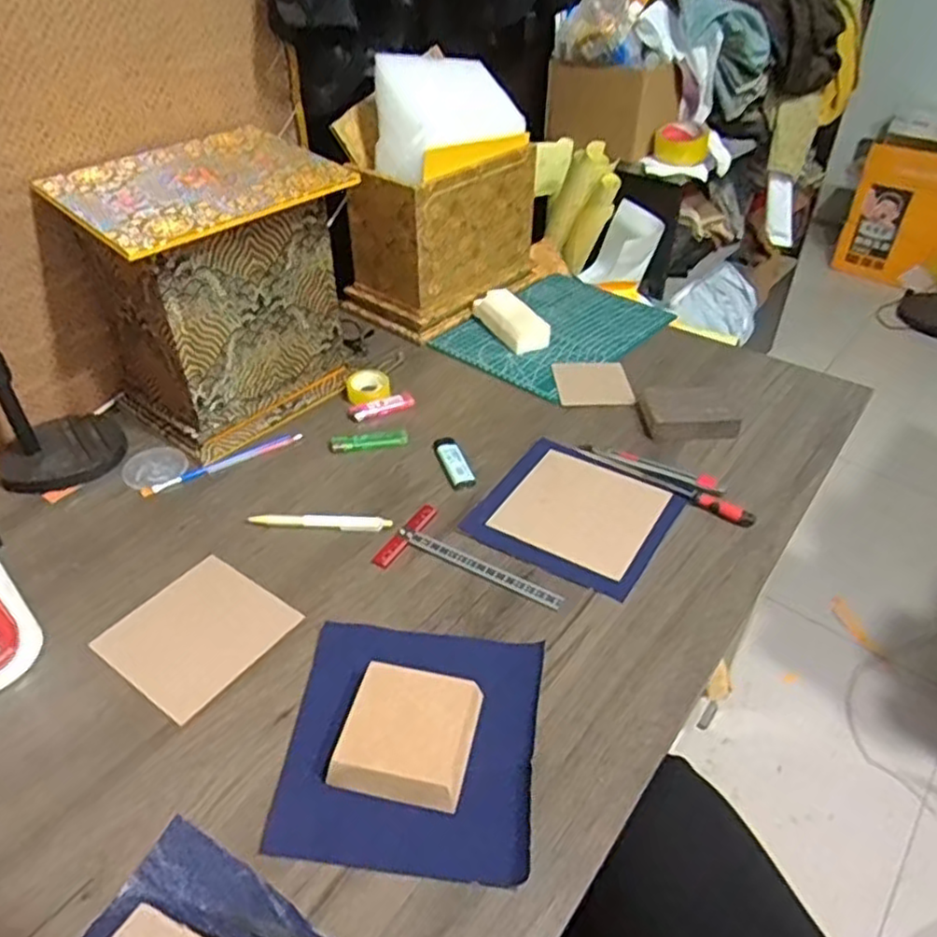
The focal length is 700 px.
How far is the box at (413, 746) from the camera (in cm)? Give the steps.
Opposite edges: (420, 670), (389, 800)
True size ~ 9.6 cm
Apparent size = sqrt((420 - 389)**2 + (800 - 670)**2) = 134 px
Distance from the camera = focal length * true size / apparent size = 700 * 9.6 / 134 = 50.1 cm
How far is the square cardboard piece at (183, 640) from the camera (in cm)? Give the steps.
Opposite edges: (134, 688), (255, 582)
True size ~ 13.5 cm
Apparent size = sqrt((255 - 134)**2 + (688 - 582)**2) = 161 px
Distance from the camera = focal length * true size / apparent size = 700 * 13.5 / 161 = 58.7 cm
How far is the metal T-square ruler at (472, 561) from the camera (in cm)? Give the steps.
Opposite edges: (373, 556), (562, 602)
True size ~ 17.6 cm
Apparent size = sqrt((562 - 373)**2 + (602 - 556)**2) = 195 px
Distance from the camera = focal length * true size / apparent size = 700 * 17.6 / 195 = 63.2 cm
